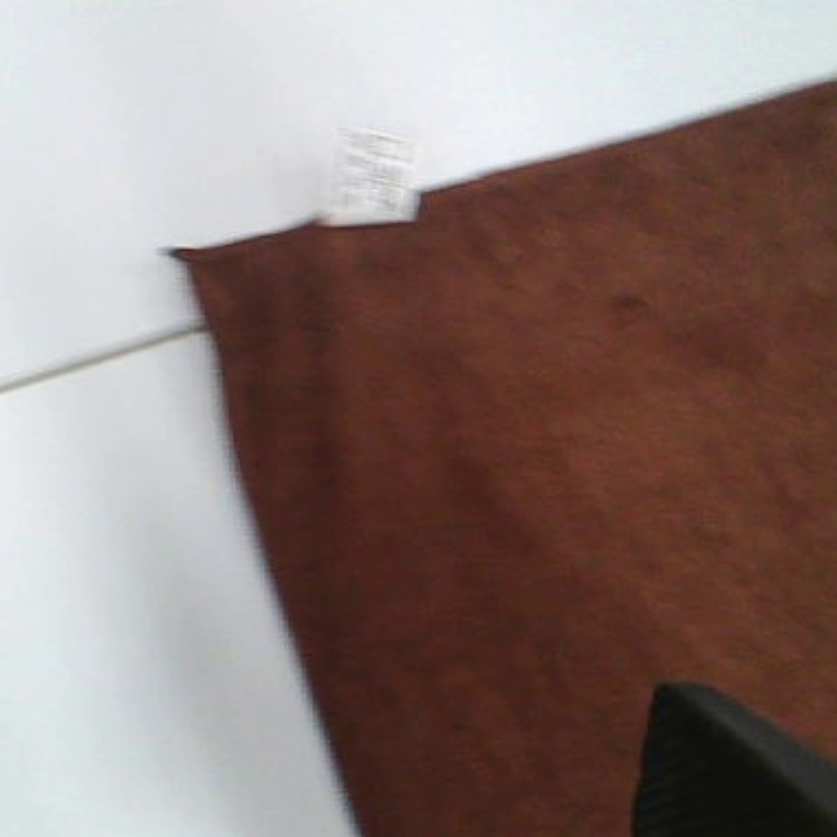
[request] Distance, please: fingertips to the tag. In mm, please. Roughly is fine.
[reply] 277
